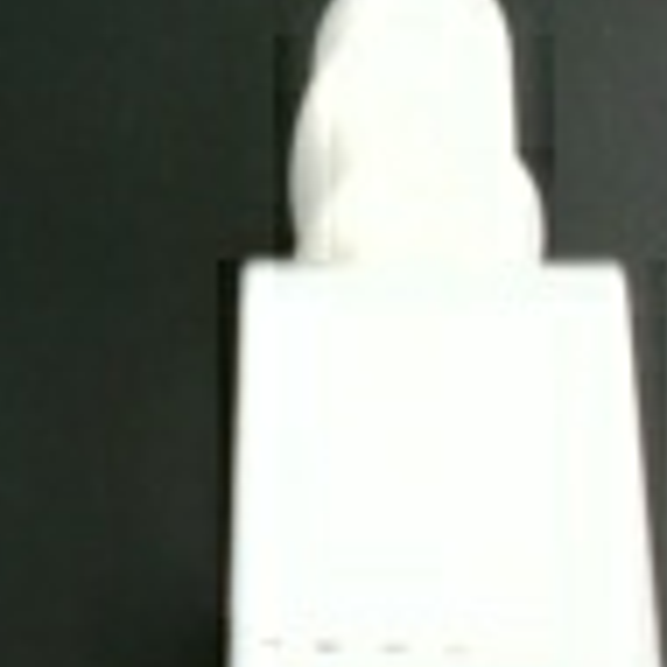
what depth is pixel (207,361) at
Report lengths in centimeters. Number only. 12.5
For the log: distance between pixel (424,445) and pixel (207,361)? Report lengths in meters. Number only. 0.044
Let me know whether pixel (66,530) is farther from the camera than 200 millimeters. no
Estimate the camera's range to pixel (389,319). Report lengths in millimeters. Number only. 89
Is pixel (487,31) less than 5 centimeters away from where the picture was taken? no
